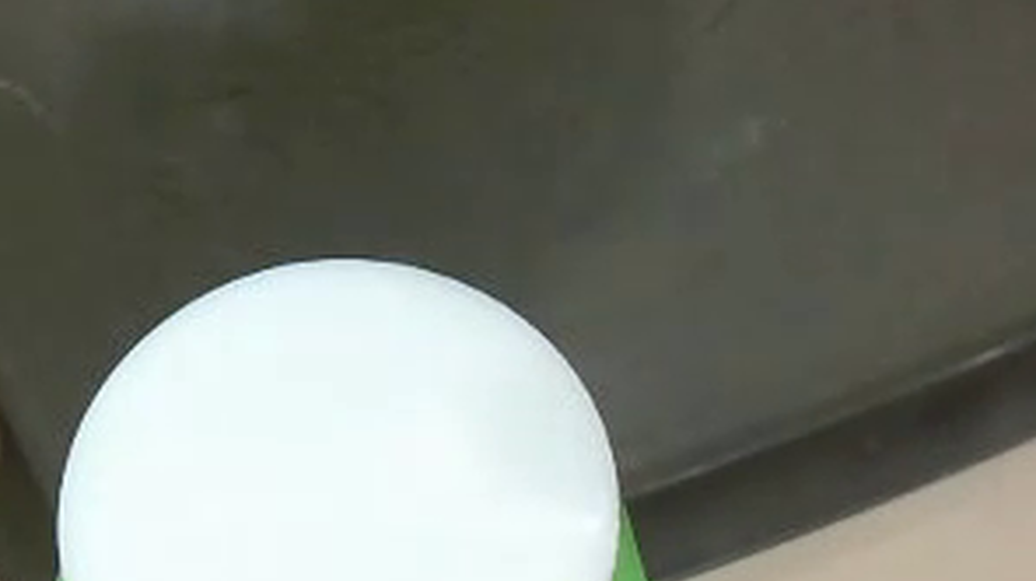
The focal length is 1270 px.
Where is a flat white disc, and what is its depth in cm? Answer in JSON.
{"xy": [341, 516], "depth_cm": 10.9}
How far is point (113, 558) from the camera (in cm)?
10.8
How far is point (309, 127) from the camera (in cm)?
33.7
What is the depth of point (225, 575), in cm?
10.7
